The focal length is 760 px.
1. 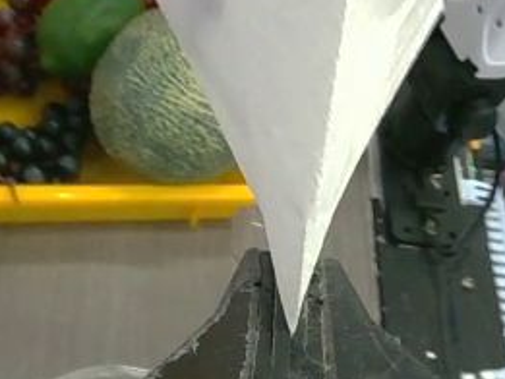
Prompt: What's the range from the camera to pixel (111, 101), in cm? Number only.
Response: 48.6

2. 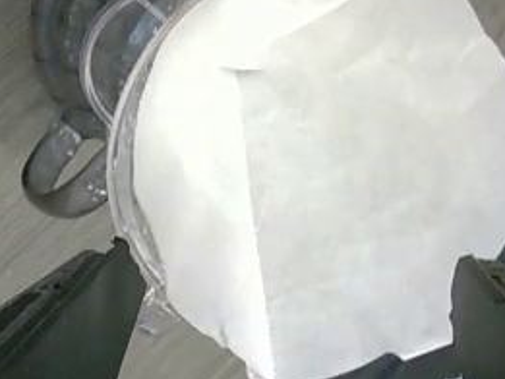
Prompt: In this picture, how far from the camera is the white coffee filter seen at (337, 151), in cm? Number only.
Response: 17.4

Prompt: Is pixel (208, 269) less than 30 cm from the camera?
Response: Yes

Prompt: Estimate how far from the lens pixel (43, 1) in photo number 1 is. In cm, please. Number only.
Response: 59.3

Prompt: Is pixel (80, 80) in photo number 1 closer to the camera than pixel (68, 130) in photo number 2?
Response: No

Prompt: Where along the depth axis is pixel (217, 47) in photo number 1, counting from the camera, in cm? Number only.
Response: 12.5

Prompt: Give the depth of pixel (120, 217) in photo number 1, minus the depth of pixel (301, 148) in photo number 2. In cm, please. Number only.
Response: 39.1

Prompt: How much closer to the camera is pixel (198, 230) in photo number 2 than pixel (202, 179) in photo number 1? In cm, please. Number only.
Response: 35.4

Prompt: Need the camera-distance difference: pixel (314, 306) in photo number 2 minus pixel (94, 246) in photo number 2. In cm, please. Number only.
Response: -18.4

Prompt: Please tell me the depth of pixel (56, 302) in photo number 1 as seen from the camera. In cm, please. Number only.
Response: 53.2

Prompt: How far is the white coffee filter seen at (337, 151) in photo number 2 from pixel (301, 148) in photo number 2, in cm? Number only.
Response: 0.9

